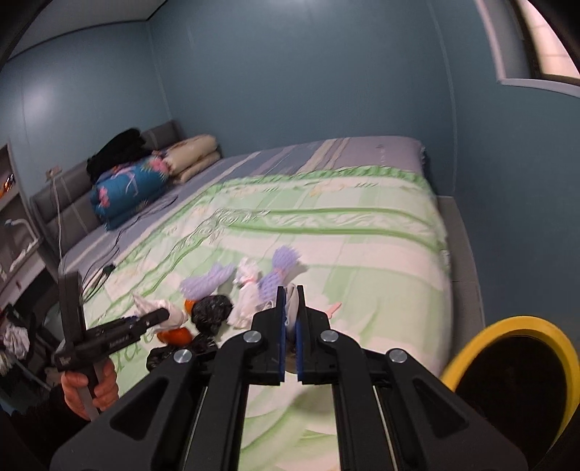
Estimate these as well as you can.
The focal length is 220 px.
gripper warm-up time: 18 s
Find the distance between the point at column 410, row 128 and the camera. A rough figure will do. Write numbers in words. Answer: one hundred twenty-four centimetres
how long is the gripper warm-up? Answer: 18 s
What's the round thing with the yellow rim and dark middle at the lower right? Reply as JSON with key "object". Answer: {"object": "round yellow-rimmed item with a dark center, maybe a basket or bin"}
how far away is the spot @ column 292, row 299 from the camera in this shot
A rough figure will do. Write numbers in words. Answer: eleven centimetres
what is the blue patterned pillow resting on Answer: the bed
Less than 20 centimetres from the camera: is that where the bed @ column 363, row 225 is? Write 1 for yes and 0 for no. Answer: 0
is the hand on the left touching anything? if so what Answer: a black handle or grip
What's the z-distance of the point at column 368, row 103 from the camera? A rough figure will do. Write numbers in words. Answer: one hundred twenty-eight centimetres
